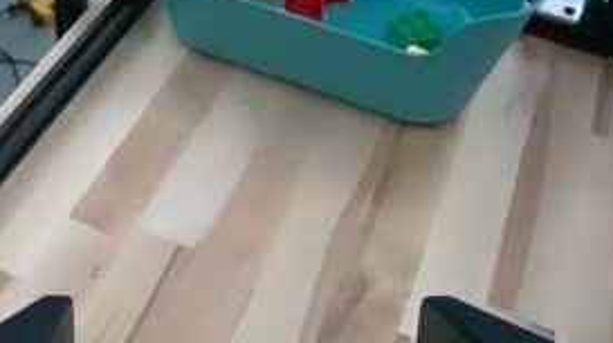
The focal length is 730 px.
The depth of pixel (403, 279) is 47.4cm.
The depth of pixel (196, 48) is 57.2cm.
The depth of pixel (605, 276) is 50.5cm.
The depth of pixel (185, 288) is 44.1cm.
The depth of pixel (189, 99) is 54.4cm.
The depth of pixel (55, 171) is 48.0cm.
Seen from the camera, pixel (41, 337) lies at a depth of 8.4cm.
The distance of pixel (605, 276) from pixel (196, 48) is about 33.0cm.
